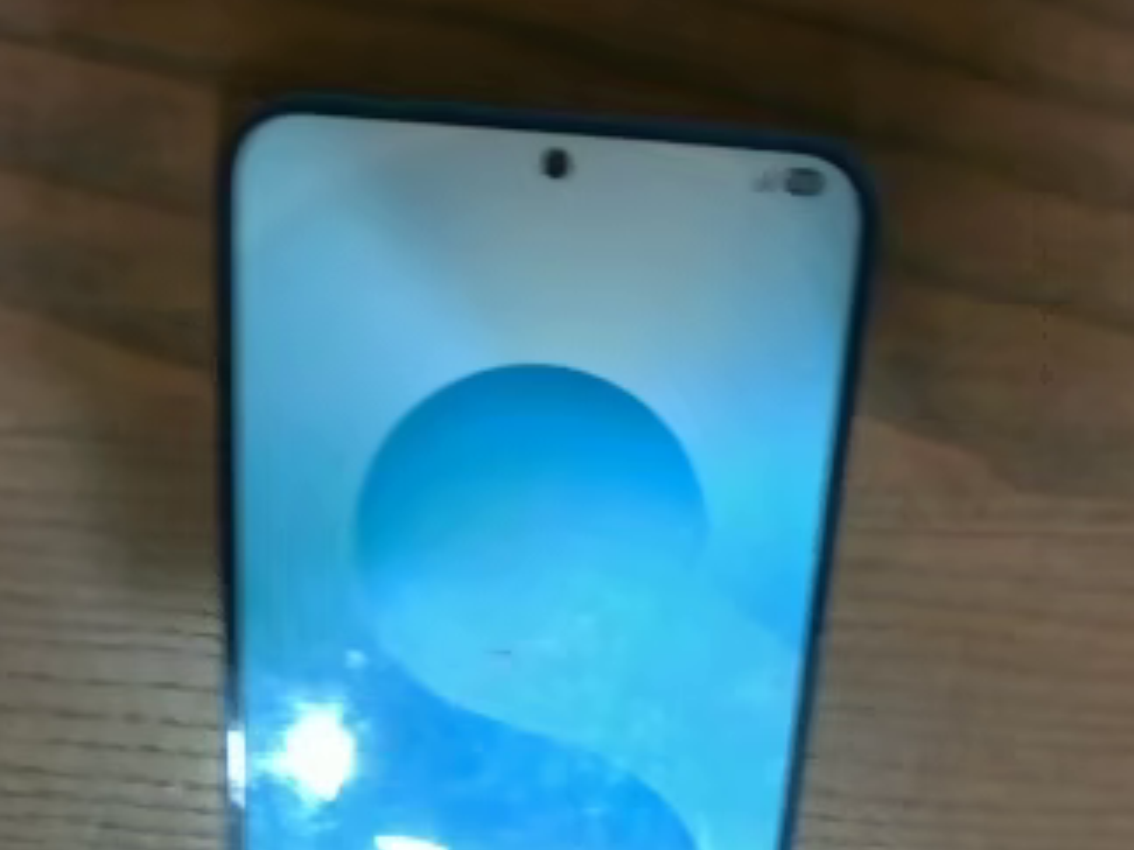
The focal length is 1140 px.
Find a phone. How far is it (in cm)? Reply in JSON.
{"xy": [547, 295], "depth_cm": 12.9}
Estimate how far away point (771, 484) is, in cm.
13.8
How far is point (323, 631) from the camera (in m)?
0.139
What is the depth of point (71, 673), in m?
0.148
